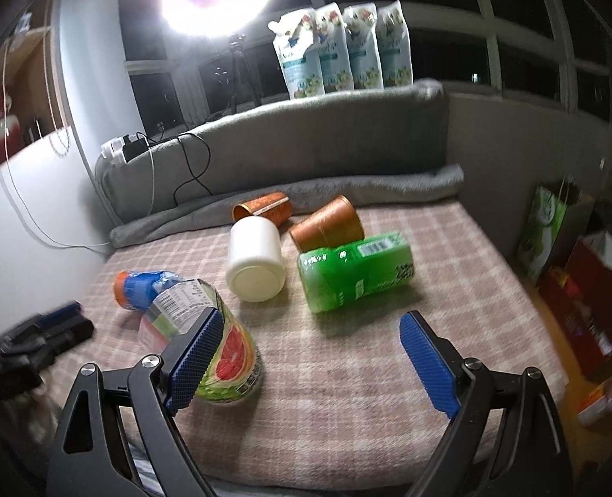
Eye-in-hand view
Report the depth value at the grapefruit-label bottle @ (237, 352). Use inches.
About 6.8 inches
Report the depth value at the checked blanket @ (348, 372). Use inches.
About 7.8 inches
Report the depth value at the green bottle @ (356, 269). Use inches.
About 9.1 inches
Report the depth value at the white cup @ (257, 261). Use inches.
About 10.1 inches
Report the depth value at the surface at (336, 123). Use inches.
About 14.9 inches
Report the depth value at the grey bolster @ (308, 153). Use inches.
About 16.4 inches
